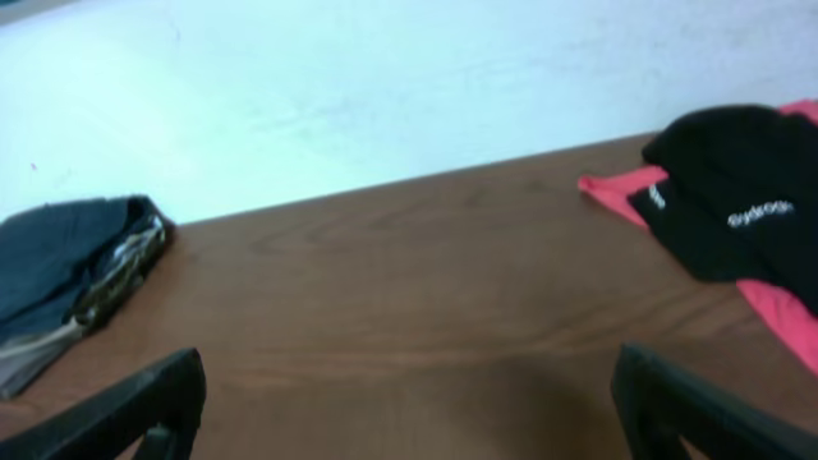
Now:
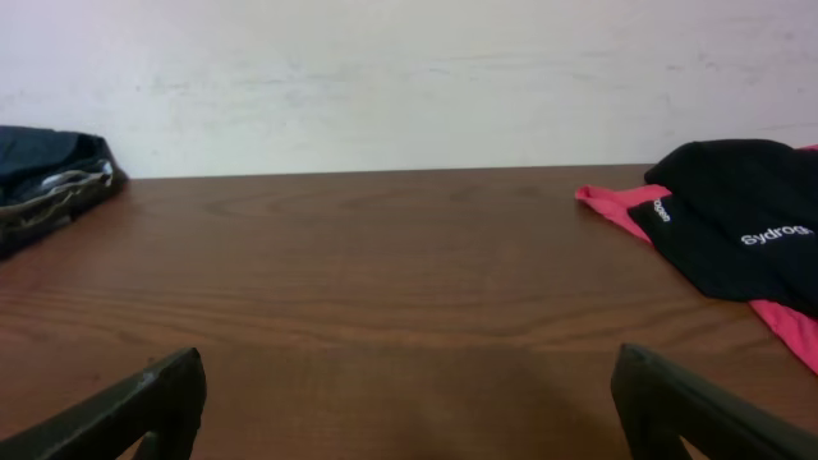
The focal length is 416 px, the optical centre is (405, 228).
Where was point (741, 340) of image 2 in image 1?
[728, 320]
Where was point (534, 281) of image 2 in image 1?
[549, 285]
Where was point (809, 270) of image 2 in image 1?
[785, 248]
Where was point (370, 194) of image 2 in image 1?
[392, 211]
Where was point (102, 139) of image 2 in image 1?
[146, 197]
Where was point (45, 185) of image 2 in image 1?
[117, 255]
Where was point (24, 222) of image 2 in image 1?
[111, 292]
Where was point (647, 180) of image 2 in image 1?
[645, 158]
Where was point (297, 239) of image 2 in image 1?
[338, 270]
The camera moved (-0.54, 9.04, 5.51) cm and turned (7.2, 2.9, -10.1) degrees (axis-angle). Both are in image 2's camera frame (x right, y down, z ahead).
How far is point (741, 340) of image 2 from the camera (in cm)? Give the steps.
In image 1: (728, 320)
Lens distortion: small
With the camera's turn undone = (728, 320) rotated by (-7.2, -2.9, 10.1) degrees = (683, 427)
Parallax in y = 427 − 340 = 87 px
Pixels from centre = 427 − 228 = 199 px
Depth = (focal length × move down − pixels from centre × move ahead) ÷ parallax = (416 × 9.04 − 199 × 5.51) ÷ 87 = (3760.64 − 1096.49) ÷ 87 = 2664.15 ÷ 87 = 30.6 cm
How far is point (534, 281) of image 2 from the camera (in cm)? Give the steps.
In image 1: (549, 285)
Lens distortion: small
With the camera's turn undone = (549, 285) rotated by (-7.2, -2.9, 10.1) degrees = (513, 361)
Parallax in y = 361 − 281 = 80 px
Pixels from centre = 361 − 228 = 133 px
Depth = (focal length × move down − pixels from centre × move ahead) ÷ parallax = (416 × 9.04 − 133 × 5.51) ÷ 80 = (3760.64 − 732.83) ÷ 80 = 3027.81 ÷ 80 = 37.8 cm
